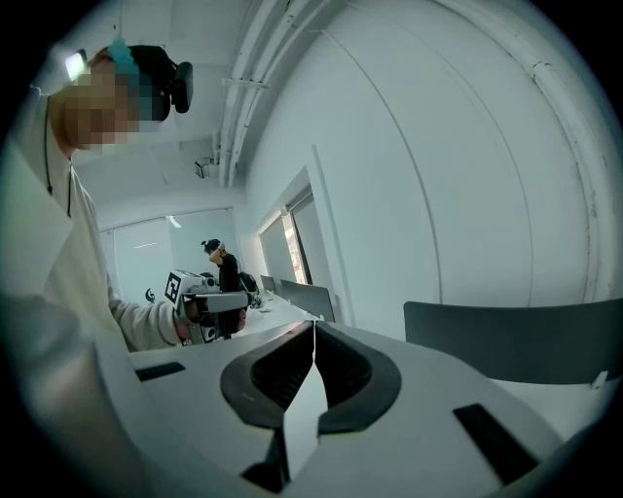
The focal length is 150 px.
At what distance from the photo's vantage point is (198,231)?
2080 mm

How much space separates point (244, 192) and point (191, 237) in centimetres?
127.5

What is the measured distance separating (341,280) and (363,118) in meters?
0.823

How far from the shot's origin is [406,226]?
487 millimetres

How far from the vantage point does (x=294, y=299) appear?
1249 millimetres

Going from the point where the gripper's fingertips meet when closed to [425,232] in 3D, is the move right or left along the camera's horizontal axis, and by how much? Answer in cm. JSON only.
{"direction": "right", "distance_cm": 39.1}

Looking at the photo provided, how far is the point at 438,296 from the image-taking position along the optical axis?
1.364ft

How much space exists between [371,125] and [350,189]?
302 millimetres

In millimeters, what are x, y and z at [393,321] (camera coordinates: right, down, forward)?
(362, 326, 582)

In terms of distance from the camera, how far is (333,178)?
74.3 cm

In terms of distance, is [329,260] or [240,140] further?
[240,140]

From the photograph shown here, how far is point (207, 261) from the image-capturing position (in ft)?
7.025

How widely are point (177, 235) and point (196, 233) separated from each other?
0.314 m

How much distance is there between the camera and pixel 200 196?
210.5 cm

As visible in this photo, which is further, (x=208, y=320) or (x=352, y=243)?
(x=352, y=243)

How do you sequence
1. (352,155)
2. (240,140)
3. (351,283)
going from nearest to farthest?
(352,155)
(351,283)
(240,140)

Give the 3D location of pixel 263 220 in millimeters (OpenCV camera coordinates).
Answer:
(-681, -400, 1887)

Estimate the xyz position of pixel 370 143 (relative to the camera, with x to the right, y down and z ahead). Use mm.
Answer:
(242, -458, 526)

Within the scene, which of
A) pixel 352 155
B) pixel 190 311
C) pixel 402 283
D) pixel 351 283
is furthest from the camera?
pixel 351 283

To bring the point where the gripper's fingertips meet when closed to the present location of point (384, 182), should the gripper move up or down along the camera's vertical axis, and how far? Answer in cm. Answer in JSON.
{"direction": "up", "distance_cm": 32.3}

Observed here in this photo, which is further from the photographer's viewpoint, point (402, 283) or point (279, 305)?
point (279, 305)

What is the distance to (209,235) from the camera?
2186mm

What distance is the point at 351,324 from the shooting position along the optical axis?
2.584 feet

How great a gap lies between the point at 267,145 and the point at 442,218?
1.796 m

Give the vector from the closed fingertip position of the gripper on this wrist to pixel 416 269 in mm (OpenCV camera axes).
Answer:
(387, 21, 374)

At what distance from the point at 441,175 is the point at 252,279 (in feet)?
6.856

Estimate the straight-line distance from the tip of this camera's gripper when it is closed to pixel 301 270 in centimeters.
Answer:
148.0
